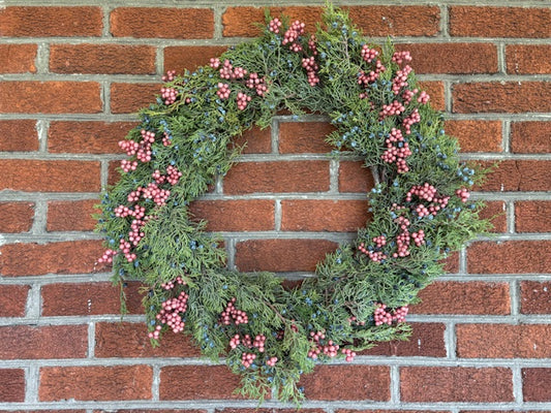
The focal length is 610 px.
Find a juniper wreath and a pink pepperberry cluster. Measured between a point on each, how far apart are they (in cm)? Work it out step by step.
Juniper wreath: at (349, 271), depth ≈ 102.7 cm
Pink pepperberry cluster: at (397, 151), depth ≈ 101.0 cm
Difference across the image ≈ 21.6 cm
Depth difference = 102.7 − 101.0 = 1.7 cm
Straight-line distance = √(difference across the image² + depth difference²) = √(21.6² + 1.7²) = 21.7 cm
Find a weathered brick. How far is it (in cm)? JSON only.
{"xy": [456, 384], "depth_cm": 108.0}
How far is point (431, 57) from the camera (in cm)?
108.2
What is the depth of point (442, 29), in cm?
108.5
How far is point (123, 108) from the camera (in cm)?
108.1
